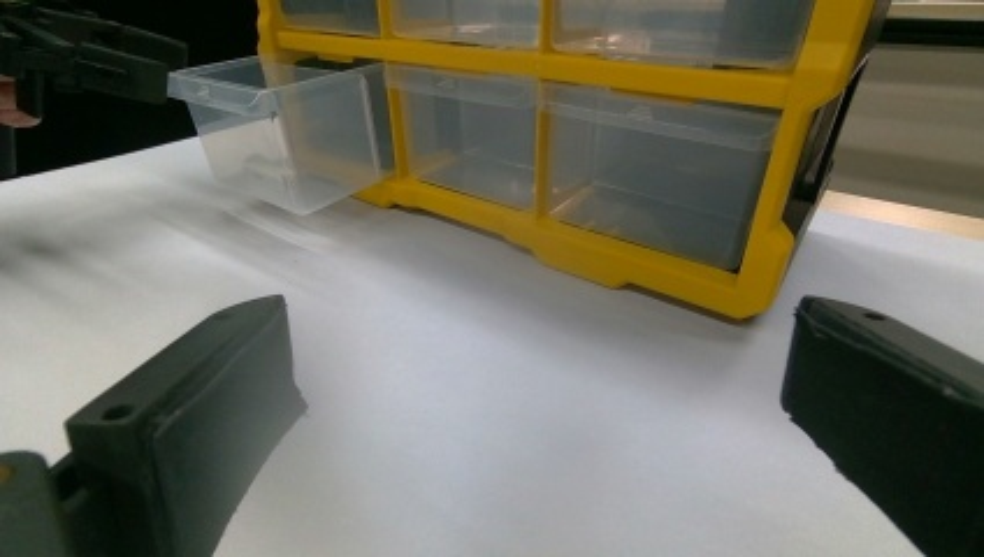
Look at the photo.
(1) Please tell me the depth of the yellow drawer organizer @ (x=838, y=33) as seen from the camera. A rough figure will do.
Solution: approx. 18 cm
